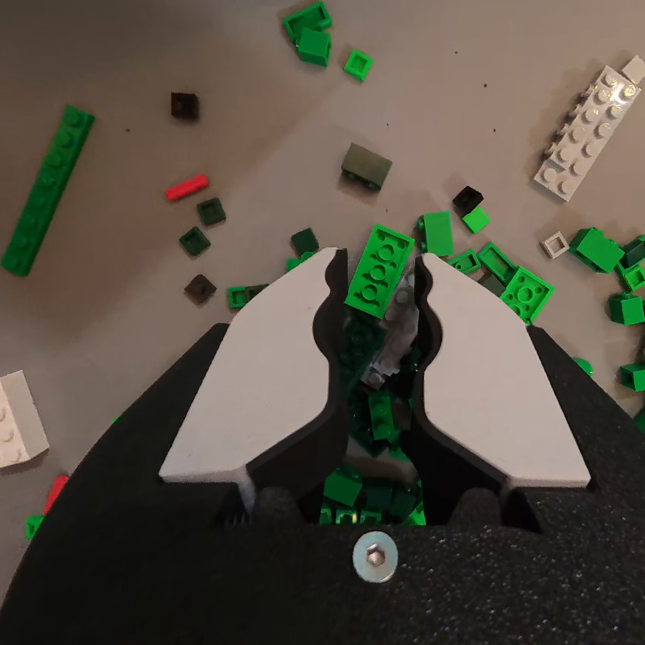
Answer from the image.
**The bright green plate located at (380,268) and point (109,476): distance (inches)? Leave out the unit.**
4.1

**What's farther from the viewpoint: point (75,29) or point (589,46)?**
point (75,29)

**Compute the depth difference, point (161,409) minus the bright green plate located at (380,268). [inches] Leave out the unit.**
-2.6

